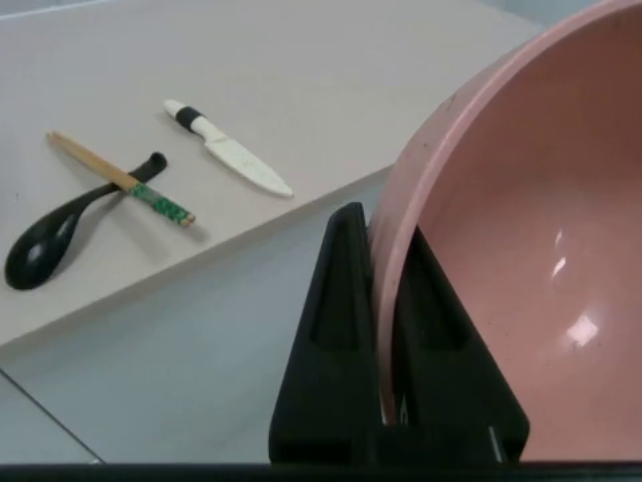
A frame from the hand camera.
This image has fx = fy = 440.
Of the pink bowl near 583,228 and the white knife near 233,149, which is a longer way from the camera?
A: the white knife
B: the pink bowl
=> A: the white knife
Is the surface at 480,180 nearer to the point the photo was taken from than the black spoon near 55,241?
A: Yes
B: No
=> A: Yes
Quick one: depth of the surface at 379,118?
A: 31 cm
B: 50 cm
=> B: 50 cm
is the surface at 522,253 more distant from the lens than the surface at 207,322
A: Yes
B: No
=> B: No
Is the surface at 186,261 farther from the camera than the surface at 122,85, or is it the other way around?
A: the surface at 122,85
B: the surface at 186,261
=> A: the surface at 122,85
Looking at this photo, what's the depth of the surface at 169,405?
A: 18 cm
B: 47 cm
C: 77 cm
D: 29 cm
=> B: 47 cm
